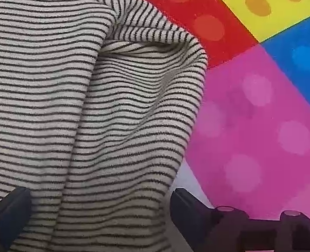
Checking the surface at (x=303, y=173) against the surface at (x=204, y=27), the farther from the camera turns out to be the surface at (x=204, y=27).
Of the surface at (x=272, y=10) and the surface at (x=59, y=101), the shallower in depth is the surface at (x=59, y=101).
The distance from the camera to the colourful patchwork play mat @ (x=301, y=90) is 19cm.
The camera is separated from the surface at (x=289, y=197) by 15cm.
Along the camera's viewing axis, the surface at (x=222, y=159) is 17cm out.
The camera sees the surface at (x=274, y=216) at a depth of 15cm.
